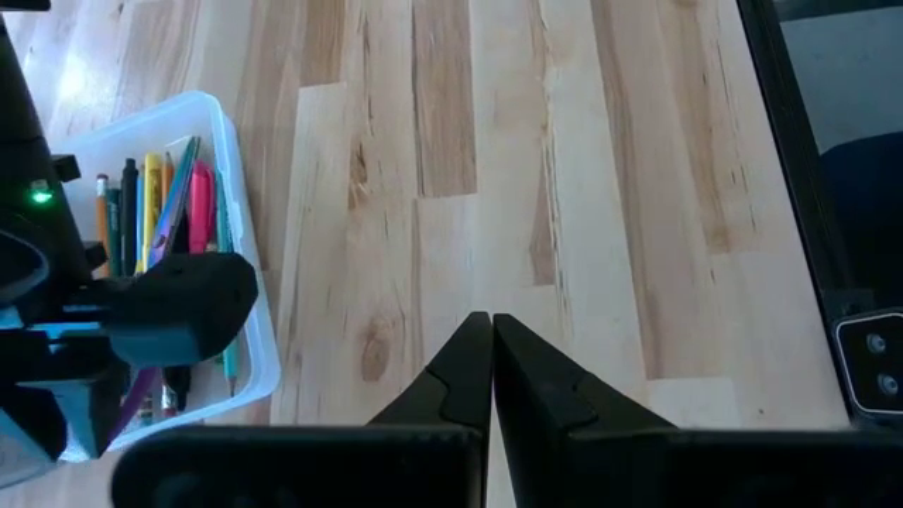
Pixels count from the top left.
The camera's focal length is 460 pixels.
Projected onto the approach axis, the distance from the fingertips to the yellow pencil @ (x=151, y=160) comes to 243 millimetres.
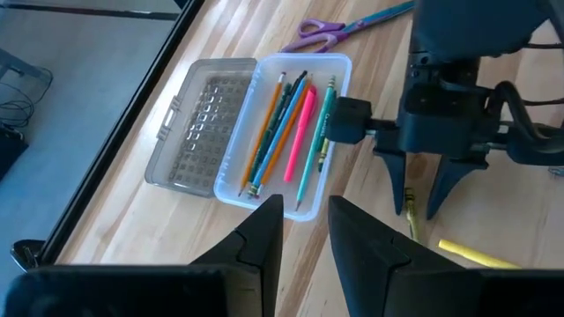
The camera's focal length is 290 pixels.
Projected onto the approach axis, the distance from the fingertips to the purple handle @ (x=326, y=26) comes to 369 millimetres.
